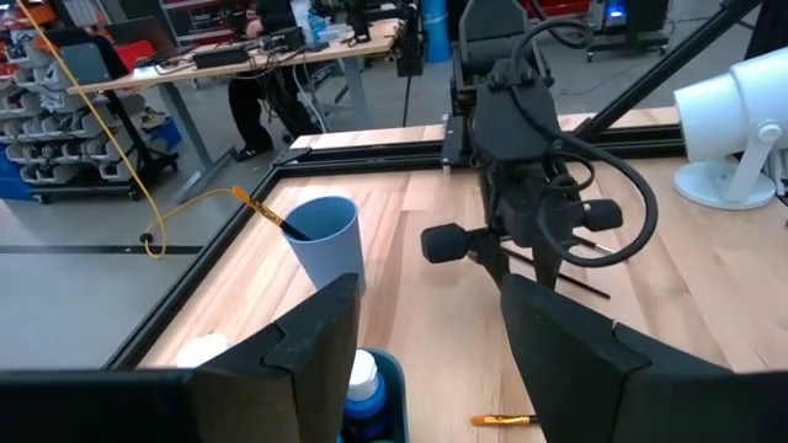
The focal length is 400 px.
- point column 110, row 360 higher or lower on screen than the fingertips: Lower
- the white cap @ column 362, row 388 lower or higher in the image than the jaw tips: Lower
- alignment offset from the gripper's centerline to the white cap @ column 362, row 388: Left by 0.033m, down by 0.135m
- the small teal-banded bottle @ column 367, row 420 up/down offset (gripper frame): Down by 0.168m
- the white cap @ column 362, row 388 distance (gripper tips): 0.179m
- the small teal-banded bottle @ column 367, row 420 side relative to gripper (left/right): Left
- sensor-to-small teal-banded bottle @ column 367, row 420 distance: 0.278m
